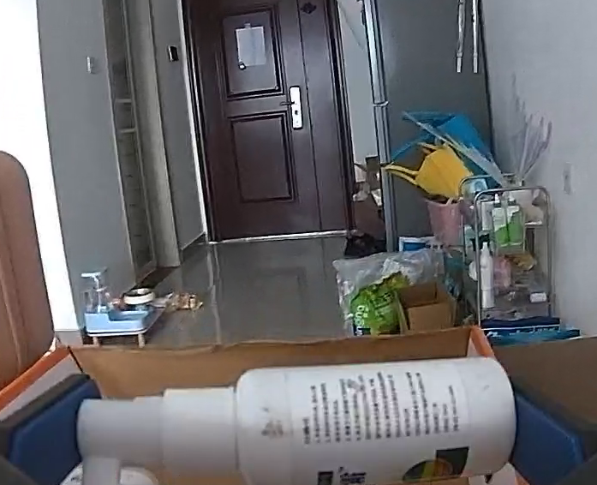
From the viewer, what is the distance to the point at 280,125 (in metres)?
4.745

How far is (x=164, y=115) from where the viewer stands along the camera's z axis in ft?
13.524

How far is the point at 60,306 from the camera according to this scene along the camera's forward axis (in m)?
2.878

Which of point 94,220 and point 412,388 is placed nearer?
point 412,388

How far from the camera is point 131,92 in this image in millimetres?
3897

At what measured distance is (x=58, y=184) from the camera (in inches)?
109.37

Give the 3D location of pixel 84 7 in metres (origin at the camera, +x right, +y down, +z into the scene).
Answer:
(-1.126, -1.232, 3.062)

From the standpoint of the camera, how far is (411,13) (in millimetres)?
2832

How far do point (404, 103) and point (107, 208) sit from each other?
164.1 centimetres

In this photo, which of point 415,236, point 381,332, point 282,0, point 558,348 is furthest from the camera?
point 282,0

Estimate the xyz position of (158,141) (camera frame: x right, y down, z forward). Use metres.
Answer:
(-0.909, -0.649, 4.033)

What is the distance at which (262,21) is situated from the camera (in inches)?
180.76

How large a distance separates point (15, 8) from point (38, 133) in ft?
1.944

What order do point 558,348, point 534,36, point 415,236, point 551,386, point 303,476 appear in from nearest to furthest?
1. point 303,476
2. point 551,386
3. point 558,348
4. point 534,36
5. point 415,236

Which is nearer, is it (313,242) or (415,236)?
(415,236)

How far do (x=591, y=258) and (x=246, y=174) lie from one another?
3.521m

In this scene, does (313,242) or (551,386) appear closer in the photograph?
(551,386)

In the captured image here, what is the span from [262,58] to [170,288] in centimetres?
191.9

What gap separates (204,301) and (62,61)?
4.931 ft

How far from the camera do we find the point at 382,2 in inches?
111.88

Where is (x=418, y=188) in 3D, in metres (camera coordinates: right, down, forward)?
(0.527, -0.234, 2.770)

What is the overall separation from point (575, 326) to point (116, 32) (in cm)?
315.8

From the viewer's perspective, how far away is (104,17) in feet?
10.921
